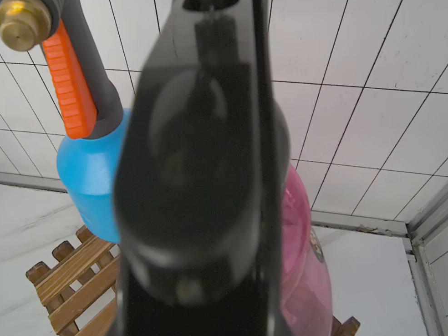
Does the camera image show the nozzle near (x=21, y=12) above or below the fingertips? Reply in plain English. The nozzle near (x=21, y=12) appears above the fingertips in the camera image.
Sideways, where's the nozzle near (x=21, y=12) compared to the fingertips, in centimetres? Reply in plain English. For the fingers to line up with the nozzle near (x=21, y=12), the hand should shift 7.5 centimetres left.
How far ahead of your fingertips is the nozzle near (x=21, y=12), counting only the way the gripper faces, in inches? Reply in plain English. Ignoring sideways offset, the nozzle near (x=21, y=12) is ahead of the fingertips along the tool axis by 2.8 inches.
